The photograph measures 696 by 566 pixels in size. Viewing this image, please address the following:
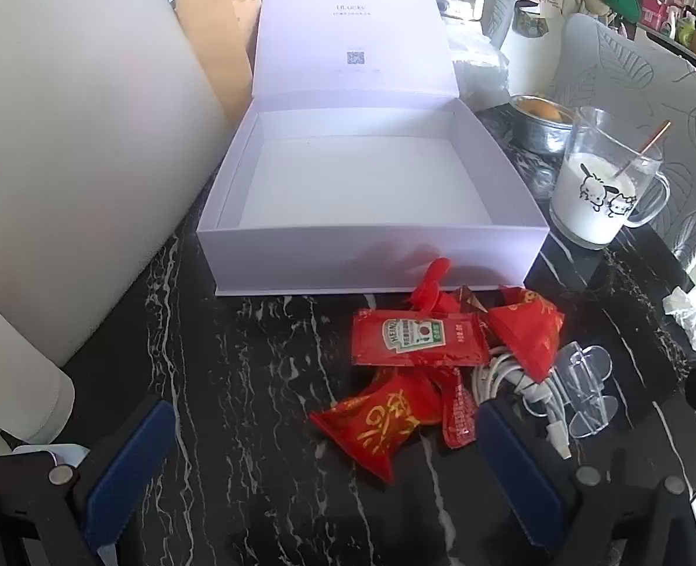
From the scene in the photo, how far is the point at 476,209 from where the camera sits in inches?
11.93

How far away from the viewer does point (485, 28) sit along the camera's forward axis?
1.834 ft

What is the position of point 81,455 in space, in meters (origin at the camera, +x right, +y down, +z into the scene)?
(-0.140, 0.092, 0.135)

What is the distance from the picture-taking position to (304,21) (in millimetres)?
344

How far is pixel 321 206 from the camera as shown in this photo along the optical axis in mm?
299

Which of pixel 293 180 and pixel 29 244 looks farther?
pixel 293 180

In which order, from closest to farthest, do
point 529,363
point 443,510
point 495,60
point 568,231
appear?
point 443,510
point 529,363
point 568,231
point 495,60

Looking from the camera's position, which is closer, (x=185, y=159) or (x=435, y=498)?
(x=435, y=498)

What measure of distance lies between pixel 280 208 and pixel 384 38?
0.25m

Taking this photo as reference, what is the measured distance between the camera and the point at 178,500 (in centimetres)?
15.2

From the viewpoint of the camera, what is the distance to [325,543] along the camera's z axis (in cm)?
14.3

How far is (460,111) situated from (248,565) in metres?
0.42

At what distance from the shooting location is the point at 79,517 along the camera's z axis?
0.149ft

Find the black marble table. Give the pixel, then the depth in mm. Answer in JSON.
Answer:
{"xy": [250, 381], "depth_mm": 201}

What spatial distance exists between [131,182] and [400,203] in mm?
224

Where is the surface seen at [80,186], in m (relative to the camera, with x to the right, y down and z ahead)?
(-0.180, -0.067, 0.188)

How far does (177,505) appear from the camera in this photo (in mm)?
150

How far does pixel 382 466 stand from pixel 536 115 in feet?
1.35
